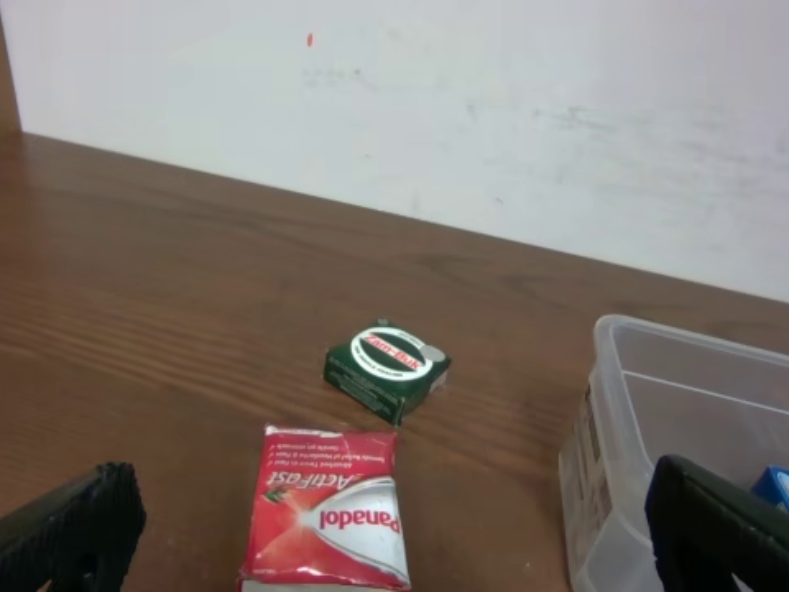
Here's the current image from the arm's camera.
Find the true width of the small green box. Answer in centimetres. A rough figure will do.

Approx. 6cm

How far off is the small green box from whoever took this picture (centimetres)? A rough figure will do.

Approx. 34cm

